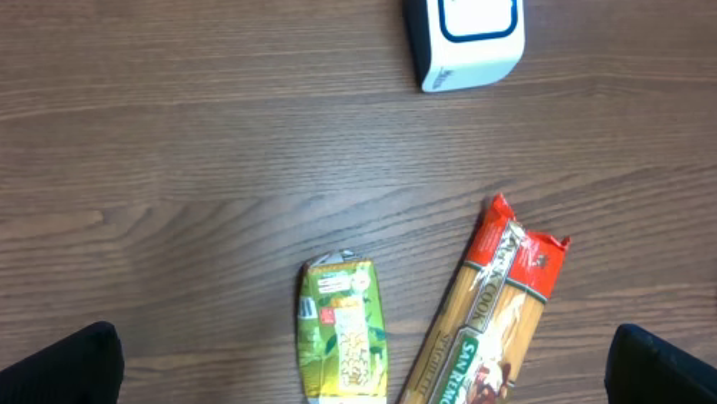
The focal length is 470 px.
Operator: Tell me if the scanner near (x=470, y=6) is nearer to the camera than 20 cm.
Robot: No
Operator: What distance separates the scanner near (x=470, y=6) from the spot at pixel (x=132, y=274)?
Robot: Looks like 36.1 cm.
Operator: Give me the range from the camera to the spot at pixel (x=391, y=390).
Robot: I'd say 41.3 cm.
